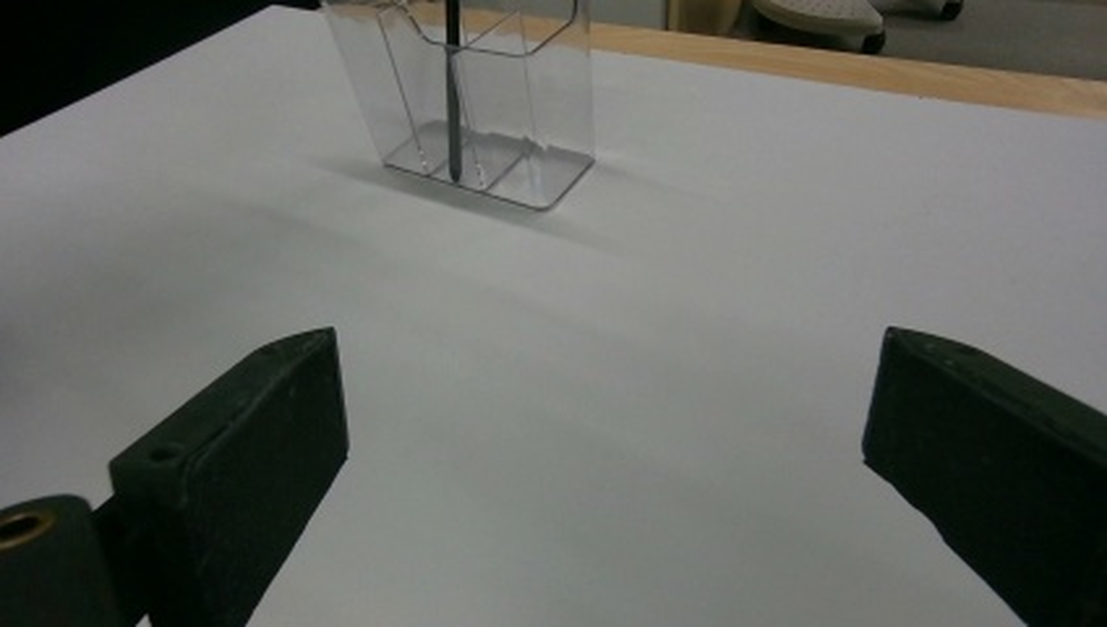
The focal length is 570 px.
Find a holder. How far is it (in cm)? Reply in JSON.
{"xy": [466, 69], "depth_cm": 26.5}
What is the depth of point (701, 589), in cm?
17.4
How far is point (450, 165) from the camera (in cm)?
32.1
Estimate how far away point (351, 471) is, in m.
0.214
